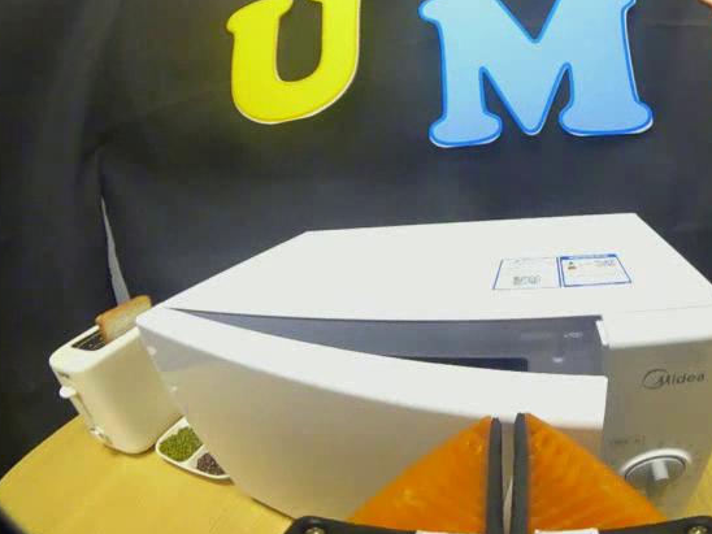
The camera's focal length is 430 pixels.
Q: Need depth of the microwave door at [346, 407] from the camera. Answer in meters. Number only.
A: 0.184
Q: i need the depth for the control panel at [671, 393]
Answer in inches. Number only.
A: 6.3
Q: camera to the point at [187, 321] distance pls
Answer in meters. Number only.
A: 0.281
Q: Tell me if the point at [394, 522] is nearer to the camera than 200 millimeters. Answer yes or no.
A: yes
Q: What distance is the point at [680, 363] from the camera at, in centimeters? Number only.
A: 15.3
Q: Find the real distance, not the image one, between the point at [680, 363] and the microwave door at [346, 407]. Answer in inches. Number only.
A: 6.3
